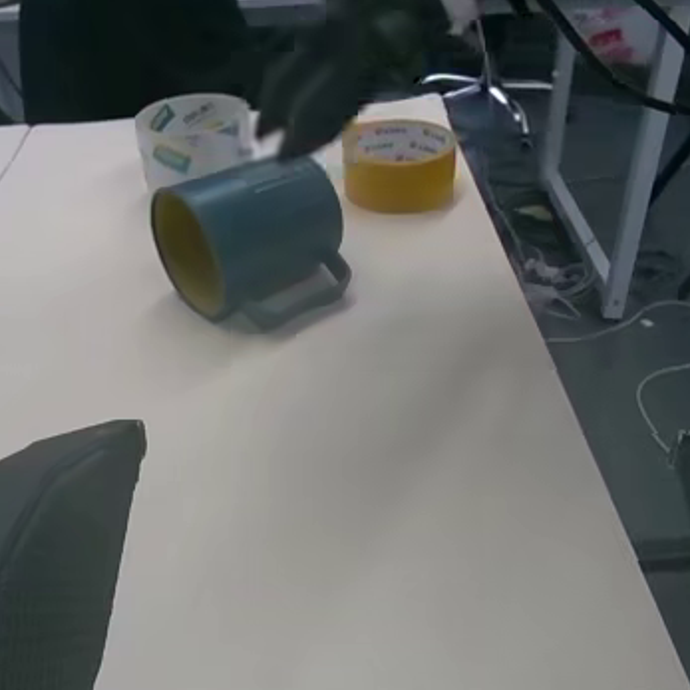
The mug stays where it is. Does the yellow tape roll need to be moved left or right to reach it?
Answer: Left.
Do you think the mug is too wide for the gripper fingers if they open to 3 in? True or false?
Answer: True.
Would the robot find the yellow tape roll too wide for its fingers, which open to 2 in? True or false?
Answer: True.
